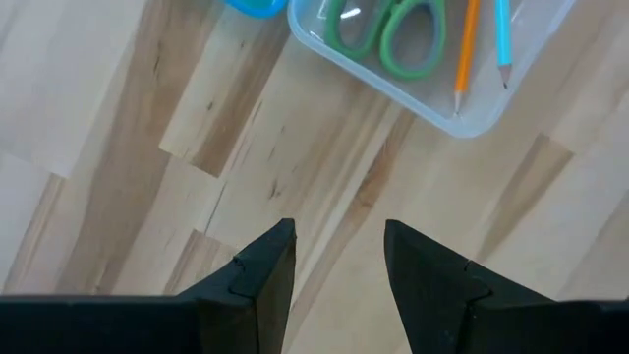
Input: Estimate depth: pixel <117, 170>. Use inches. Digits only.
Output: 8.2
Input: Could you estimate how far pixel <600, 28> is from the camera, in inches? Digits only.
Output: 8.3
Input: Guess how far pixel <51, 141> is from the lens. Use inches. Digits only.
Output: 8.1
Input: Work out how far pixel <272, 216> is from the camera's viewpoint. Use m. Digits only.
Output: 0.219
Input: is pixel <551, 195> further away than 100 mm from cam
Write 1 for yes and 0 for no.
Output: 1
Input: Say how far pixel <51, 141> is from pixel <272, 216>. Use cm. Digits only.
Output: 15.1
